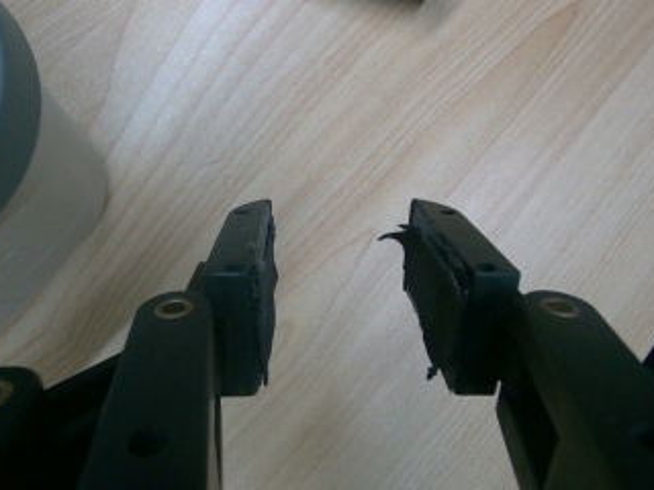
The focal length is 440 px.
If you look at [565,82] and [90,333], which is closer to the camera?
[90,333]

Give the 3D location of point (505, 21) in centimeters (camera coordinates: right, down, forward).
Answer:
(7.9, -9.9, 19.7)

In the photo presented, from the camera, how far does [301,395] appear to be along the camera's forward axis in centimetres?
16.6

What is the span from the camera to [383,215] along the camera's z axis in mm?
178

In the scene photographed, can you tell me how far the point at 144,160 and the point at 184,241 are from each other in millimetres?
35

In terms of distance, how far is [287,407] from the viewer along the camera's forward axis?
0.540 ft

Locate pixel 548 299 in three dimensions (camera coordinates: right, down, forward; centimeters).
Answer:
(3.8, 0.9, 7.8)

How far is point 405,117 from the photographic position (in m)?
0.184

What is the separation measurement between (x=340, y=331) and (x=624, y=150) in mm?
150

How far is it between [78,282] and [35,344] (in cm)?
2.6

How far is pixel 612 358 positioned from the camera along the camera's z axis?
0.065m

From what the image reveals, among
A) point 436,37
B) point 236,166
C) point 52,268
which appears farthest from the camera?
point 436,37

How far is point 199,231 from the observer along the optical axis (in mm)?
165

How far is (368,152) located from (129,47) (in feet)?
0.334

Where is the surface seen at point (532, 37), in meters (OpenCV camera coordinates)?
(0.091, -0.092, 0.198)

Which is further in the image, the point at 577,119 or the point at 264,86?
the point at 577,119

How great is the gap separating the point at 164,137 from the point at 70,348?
0.084m

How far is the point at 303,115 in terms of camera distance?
0.579 feet

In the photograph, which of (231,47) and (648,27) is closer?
(231,47)

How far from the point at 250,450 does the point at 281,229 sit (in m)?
0.083

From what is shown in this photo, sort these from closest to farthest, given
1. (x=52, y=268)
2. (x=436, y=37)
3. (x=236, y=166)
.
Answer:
(x=52, y=268) → (x=236, y=166) → (x=436, y=37)

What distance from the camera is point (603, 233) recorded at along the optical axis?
7.60 inches

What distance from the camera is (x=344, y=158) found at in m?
0.177
